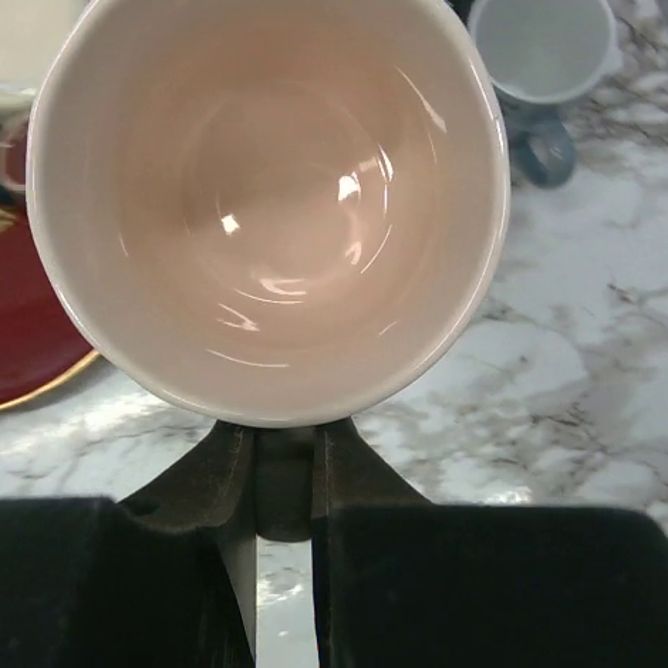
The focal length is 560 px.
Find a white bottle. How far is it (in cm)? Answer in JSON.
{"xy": [0, 34], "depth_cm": 28.4}
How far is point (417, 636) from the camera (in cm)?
3.2
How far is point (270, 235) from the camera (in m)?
0.14
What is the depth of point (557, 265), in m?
0.34
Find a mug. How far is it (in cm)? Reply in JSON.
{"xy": [269, 167], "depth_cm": 13.9}
